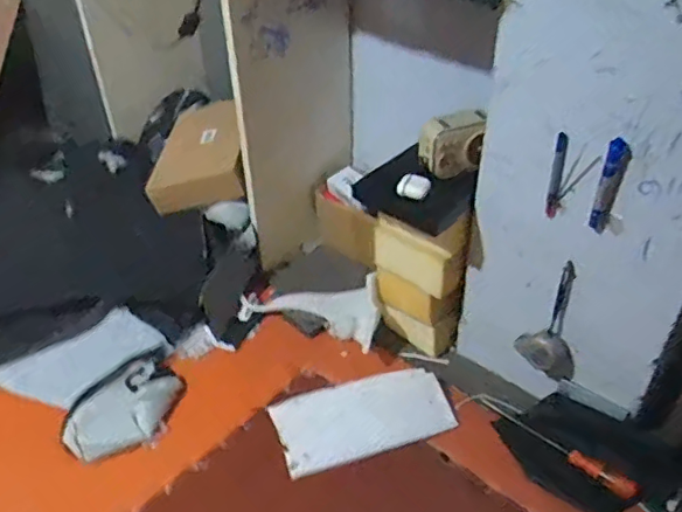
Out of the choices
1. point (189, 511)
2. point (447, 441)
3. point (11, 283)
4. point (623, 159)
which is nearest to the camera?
point (623, 159)

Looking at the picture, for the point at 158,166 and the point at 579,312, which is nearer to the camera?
the point at 579,312

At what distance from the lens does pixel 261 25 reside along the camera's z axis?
1169 mm

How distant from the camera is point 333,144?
138.8cm

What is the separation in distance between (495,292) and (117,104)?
1.005 metres

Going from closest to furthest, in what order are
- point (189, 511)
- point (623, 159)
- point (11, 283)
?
point (623, 159), point (189, 511), point (11, 283)

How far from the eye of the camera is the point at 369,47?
129.8 cm

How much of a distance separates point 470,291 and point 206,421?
505 mm

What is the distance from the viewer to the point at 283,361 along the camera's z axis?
122.8cm

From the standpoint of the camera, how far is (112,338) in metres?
1.165

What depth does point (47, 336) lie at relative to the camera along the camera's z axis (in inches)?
46.00

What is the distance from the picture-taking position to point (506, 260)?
102.7 cm

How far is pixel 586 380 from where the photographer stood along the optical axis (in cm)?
108.1

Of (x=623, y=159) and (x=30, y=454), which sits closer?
(x=623, y=159)

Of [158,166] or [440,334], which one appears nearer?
[440,334]

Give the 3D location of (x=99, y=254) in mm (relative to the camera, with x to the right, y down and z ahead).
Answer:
(-446, -3, 1205)

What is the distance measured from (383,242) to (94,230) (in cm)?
56.4

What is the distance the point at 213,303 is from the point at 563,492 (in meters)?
0.708

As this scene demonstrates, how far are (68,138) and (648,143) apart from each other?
1.423 meters

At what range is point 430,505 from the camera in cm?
100.7

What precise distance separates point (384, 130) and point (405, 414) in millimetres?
604

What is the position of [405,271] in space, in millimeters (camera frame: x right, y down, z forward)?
(114, 28, 1145)

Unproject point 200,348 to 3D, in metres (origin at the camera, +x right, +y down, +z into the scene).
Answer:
(-0.264, 0.174, 1.221)
